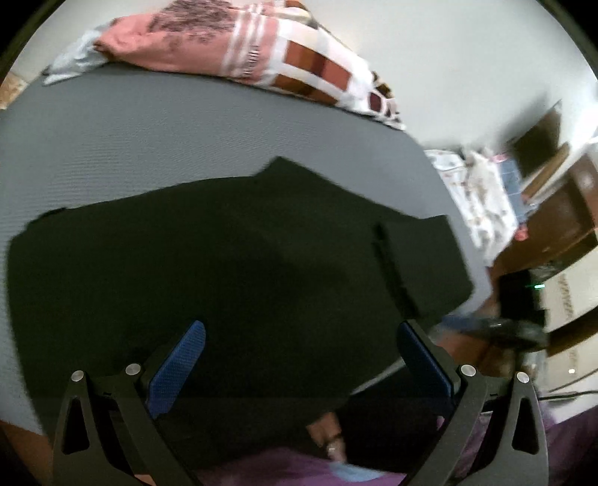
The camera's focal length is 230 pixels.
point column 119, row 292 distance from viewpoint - 0.110m
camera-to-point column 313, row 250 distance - 0.209m
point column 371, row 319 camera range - 0.211m
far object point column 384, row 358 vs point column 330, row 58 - point column 330, row 58
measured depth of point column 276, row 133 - 0.292m
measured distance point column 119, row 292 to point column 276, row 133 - 0.276m
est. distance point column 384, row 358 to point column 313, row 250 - 0.127m
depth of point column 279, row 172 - 0.226m
